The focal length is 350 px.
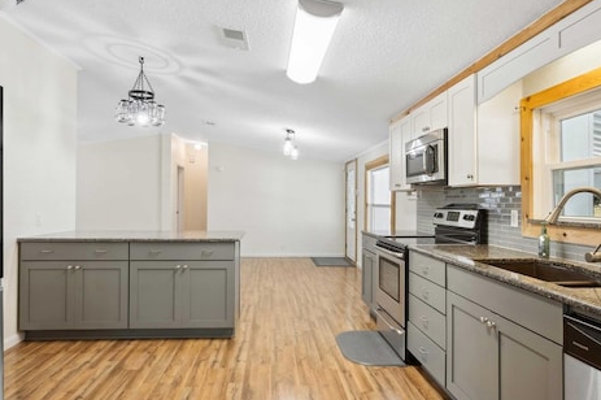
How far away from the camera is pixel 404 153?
370cm

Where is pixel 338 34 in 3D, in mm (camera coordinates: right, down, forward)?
(250, -1108, 2392)

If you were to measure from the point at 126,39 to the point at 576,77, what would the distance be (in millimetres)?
3216

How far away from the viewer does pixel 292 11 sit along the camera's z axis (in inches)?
85.7

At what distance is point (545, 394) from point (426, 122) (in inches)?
94.1

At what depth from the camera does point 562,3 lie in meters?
1.80

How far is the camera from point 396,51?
99.8 inches

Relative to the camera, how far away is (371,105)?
379cm

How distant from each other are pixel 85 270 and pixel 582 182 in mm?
3674

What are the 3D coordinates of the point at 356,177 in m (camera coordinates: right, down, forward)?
(1.12, -0.45, 7.15)

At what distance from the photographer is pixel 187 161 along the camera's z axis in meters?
8.65

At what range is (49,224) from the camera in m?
3.31

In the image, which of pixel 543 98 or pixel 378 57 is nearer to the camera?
pixel 543 98

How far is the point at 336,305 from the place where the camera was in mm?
4134

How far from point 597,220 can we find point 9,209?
4072mm

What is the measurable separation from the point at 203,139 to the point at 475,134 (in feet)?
20.5

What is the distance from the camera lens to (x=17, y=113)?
287 centimetres

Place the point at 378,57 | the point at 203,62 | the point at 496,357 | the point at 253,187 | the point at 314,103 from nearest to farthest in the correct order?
the point at 496,357 < the point at 378,57 < the point at 203,62 < the point at 314,103 < the point at 253,187

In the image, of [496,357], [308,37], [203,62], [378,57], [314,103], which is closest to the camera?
[496,357]

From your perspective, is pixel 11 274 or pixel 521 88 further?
pixel 11 274

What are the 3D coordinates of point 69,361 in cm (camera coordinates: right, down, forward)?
(-174, 122, 258)

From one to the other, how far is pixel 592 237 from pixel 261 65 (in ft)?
8.57

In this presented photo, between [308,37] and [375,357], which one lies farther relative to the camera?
[375,357]
